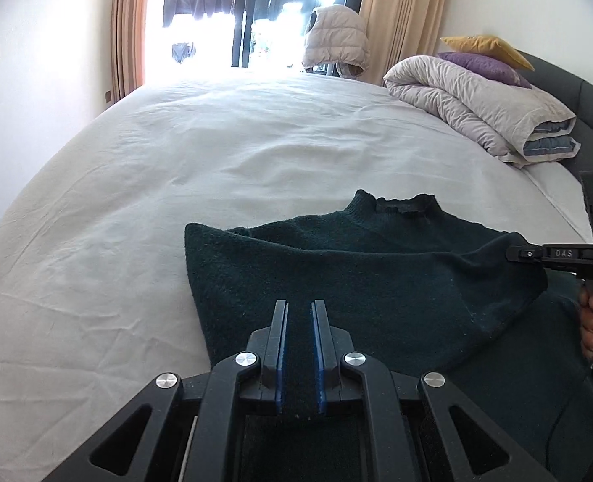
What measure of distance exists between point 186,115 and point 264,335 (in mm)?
541

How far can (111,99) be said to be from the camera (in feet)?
4.924

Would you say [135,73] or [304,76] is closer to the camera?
[304,76]

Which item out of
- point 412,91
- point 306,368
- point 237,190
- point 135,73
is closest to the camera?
point 306,368

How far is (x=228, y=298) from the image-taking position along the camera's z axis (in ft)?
0.537

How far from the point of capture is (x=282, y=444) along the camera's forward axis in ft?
0.321

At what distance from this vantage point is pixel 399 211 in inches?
11.56

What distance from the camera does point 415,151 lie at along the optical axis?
514 millimetres

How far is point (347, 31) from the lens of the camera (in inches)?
58.74

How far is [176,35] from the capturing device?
7.415ft

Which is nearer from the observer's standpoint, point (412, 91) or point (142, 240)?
point (142, 240)

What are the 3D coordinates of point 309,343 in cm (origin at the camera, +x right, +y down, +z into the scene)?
(0.7, 6.2, 14.8)

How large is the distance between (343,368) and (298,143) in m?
0.403

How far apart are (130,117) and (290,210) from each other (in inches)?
18.16

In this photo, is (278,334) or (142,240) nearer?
(278,334)

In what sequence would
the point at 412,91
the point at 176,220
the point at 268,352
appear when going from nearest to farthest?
the point at 268,352
the point at 176,220
the point at 412,91

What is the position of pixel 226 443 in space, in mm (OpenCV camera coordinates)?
(-15, 44, 42)

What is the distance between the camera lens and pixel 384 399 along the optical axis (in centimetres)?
5.5

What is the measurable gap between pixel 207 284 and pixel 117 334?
8.2 cm

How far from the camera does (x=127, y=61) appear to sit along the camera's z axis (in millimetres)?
1345

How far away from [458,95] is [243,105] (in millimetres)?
919

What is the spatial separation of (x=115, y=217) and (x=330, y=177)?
0.914 ft

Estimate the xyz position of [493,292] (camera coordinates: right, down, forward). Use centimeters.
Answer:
(20.4, 5.3, 20.9)
